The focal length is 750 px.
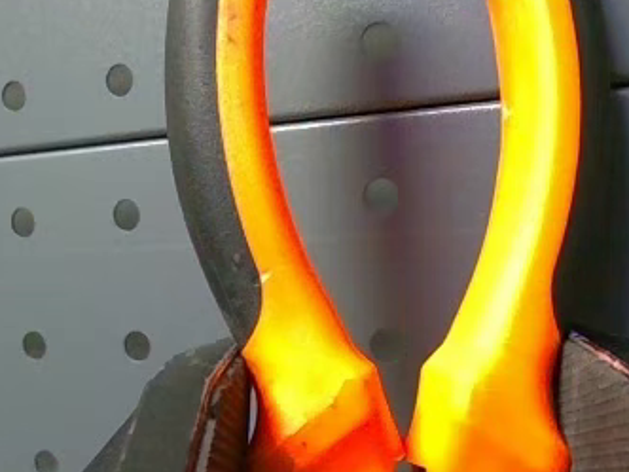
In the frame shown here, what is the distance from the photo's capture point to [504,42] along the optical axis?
9.8 cm

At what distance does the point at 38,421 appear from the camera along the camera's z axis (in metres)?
0.164

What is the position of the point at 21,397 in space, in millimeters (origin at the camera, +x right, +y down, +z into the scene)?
(-65, 36, 165)

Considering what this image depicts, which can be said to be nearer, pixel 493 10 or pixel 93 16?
pixel 493 10

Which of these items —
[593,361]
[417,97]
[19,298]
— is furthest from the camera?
[19,298]

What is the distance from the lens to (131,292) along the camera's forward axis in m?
0.153

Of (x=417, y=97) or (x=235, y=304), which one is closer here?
(x=235, y=304)

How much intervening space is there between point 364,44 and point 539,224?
6.3cm

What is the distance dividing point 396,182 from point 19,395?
97 mm

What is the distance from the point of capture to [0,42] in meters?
0.164

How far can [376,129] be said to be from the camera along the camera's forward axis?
0.449 feet

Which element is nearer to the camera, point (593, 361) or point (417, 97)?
point (593, 361)

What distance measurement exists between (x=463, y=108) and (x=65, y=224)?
0.084 metres

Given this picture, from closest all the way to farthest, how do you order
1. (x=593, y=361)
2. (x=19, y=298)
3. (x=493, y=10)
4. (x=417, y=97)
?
(x=593, y=361), (x=493, y=10), (x=417, y=97), (x=19, y=298)

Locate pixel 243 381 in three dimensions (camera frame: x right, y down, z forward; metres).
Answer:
(-0.008, 0.017, 0.086)

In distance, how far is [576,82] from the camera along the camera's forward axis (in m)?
0.092

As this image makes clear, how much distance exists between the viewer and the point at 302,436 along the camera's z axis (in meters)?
0.084

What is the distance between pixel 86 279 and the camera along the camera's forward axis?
157 mm

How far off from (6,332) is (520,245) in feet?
0.403

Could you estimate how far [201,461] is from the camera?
0.069 meters

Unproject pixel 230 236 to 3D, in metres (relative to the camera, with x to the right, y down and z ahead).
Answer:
(-0.010, 0.000, 0.088)
